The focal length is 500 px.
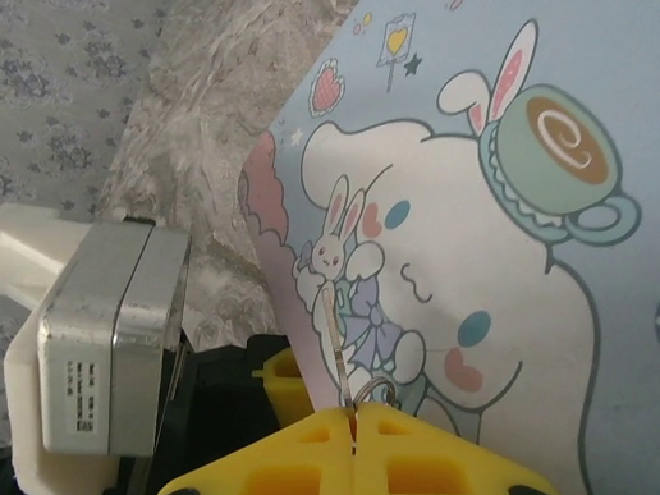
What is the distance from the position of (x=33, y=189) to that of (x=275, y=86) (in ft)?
1.15

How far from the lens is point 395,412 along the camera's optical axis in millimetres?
88

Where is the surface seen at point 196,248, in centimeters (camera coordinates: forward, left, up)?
(35.1, 9.3, -0.1)

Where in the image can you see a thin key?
(337, 345)

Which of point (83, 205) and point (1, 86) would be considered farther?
point (83, 205)

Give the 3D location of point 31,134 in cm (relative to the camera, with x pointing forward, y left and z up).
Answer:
(53.1, 31.3, 11.8)

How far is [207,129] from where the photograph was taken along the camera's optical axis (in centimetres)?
39.0

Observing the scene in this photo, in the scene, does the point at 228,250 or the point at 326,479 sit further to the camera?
the point at 228,250

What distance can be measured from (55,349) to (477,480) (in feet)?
0.24

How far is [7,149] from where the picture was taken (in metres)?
0.52

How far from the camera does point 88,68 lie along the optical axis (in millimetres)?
560

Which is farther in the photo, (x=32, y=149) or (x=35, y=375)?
(x=32, y=149)

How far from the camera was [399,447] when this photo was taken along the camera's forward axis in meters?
0.07

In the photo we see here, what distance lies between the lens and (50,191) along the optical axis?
21.63 inches

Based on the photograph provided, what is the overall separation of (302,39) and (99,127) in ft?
1.16

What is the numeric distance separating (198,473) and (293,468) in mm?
13

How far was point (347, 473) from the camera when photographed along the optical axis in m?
0.07

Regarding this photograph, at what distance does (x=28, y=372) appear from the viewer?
9.5cm
